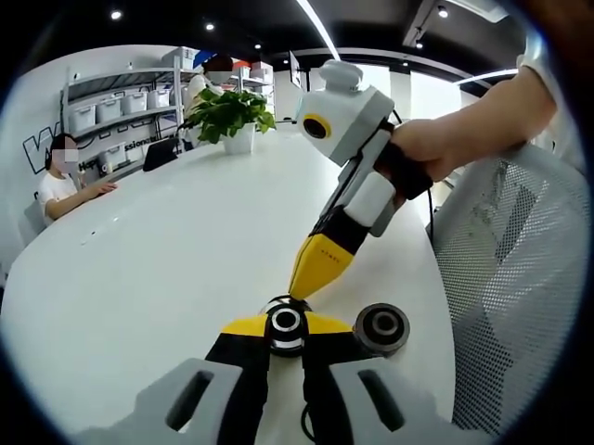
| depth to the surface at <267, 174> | 47.1 cm |
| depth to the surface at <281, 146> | 84.8 cm |
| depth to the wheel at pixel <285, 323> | 12.5 cm |
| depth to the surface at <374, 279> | 17.5 cm |
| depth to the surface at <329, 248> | 11.8 cm |
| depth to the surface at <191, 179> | 48.6 cm |
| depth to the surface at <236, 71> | 279.0 cm |
